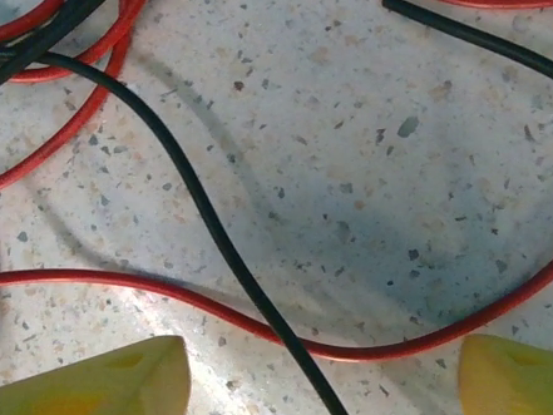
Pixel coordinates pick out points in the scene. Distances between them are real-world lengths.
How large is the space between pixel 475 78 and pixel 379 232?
41 mm

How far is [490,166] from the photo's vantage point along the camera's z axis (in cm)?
10.6

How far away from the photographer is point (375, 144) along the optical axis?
111 mm

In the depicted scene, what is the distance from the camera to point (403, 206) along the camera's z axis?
0.11m

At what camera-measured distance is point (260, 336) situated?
0.12 m

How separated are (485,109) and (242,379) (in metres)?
0.09

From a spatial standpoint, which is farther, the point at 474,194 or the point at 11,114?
the point at 11,114

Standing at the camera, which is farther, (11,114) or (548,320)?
(11,114)

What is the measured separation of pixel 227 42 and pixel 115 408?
0.08m

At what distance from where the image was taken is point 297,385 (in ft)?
0.40

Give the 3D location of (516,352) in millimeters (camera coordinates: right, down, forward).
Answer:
(40, 24, 80)

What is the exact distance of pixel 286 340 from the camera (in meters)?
0.11

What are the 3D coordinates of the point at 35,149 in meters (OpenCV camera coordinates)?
(-0.061, -0.015, 0.129)

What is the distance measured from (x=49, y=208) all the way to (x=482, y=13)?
0.12 m

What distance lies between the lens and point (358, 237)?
114 mm

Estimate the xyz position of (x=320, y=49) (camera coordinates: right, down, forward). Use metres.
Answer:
(0.010, -0.037, 0.112)

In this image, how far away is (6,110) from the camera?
12.9 centimetres

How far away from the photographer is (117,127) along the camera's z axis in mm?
124

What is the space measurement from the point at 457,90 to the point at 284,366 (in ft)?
0.25

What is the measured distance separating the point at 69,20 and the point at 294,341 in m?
0.09
